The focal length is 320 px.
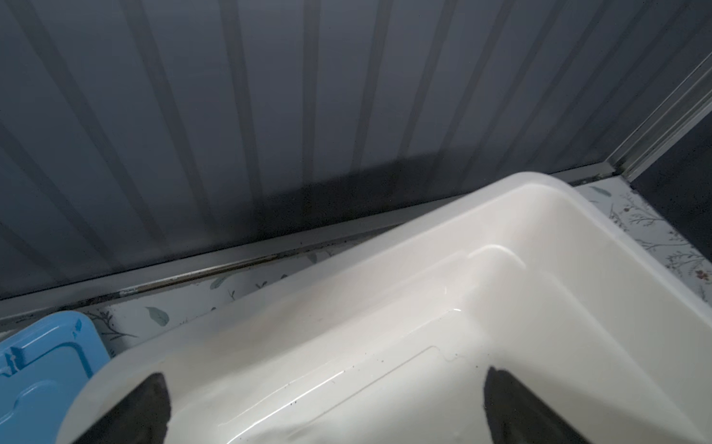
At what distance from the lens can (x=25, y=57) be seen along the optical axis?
0.580 ft

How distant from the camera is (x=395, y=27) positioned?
253 mm

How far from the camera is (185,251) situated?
0.38 metres

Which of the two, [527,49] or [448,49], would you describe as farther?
[527,49]

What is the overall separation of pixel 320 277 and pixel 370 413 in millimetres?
181

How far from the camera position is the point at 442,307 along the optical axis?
14.27 inches

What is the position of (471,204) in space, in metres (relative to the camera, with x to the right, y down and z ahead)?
(0.077, -0.012, 0.228)

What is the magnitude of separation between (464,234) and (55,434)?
36.6 cm

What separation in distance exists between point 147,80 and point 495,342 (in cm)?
38.2

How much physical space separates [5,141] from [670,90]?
742 millimetres

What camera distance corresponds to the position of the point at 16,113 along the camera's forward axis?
19.7cm

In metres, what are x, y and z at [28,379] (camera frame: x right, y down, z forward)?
(-0.295, 0.132, 0.271)

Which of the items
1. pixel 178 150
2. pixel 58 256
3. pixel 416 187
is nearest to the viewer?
pixel 178 150

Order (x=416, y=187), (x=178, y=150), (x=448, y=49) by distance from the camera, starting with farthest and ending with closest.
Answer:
(x=416, y=187) → (x=448, y=49) → (x=178, y=150)

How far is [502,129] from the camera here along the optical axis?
41.1 cm

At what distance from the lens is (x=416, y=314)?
0.34 meters

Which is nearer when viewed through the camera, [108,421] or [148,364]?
[108,421]

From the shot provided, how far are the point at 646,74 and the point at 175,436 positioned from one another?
601 mm

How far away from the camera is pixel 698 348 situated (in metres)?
0.21

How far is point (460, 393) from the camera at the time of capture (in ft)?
1.06

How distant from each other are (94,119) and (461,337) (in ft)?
1.24

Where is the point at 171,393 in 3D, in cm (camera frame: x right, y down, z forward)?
(-10.3, 8.9, 17.5)

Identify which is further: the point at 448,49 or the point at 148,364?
the point at 448,49
